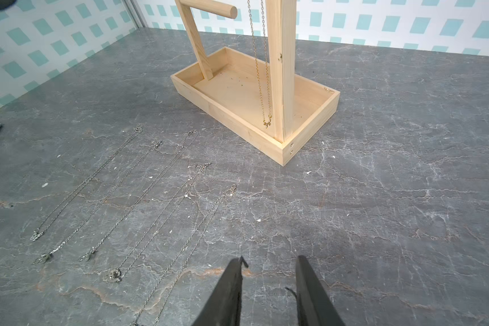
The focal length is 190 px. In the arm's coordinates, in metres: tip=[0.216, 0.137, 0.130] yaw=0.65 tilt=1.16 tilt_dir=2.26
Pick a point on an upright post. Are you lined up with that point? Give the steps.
Upright post: pixel (285, 73)
Spot straight below the gripper: (279, 305)
Error right in the picture ≈ 0.017 m
Error up in the picture ≈ 0.181 m
Picture right, in the arm's axes = (cos(yaw), sin(yaw)) = (cos(0.65), sin(0.65)) = (0.796, 0.605)
Picture up, in the arm's axes = (-sin(yaw), cos(yaw)) = (-0.605, 0.796)
Move = error right × picture right + error up × picture up = 0.017 × (0.796, 0.605) + 0.181 × (-0.605, 0.796) = (-0.096, 0.154) m
Goal = tip + move = (0.216, 0.137) + (-0.096, 0.154) = (0.120, 0.291) m
Length of the move = √((-0.096)² + 0.154²) = 0.181 m
Lined up (within 0.02 m)? 0.181 ≥ 0.02, so no
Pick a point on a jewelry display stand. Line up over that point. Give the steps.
Jewelry display stand: pixel (251, 130)
Spot straight below the gripper: (279, 305)
Error right in the picture ≈ -0.037 m
Error up in the picture ≈ 0.206 m
Picture right, in the arm's axes = (cos(yaw), sin(yaw)) = (cos(0.65), sin(0.65)) = (0.796, 0.605)
Picture up, in the arm's axes = (-sin(yaw), cos(yaw)) = (-0.605, 0.796)
Move = error right × picture right + error up × picture up = -0.037 × (0.796, 0.605) + 0.206 × (-0.605, 0.796) = (-0.154, 0.142) m
Goal = tip + move = (0.216, 0.137) + (-0.154, 0.142) = (0.062, 0.279) m
Length of the move = √((-0.154)² + 0.142²) = 0.209 m
Lined up already (within 0.02 m)? 0.209 ≥ 0.02, so no
